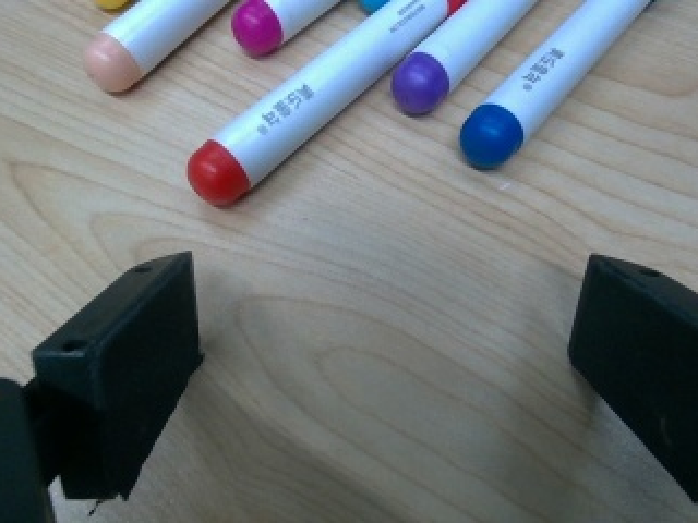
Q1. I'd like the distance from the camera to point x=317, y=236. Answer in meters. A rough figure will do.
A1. 0.11 m

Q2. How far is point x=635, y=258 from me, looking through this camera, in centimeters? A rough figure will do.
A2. 11 cm

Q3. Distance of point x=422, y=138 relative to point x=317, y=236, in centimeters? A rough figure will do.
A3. 4 cm

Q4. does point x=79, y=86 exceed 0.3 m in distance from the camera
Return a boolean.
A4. false

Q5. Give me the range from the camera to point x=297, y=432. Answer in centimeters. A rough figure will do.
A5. 9 cm

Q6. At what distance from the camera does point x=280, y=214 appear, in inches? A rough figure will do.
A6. 5 in

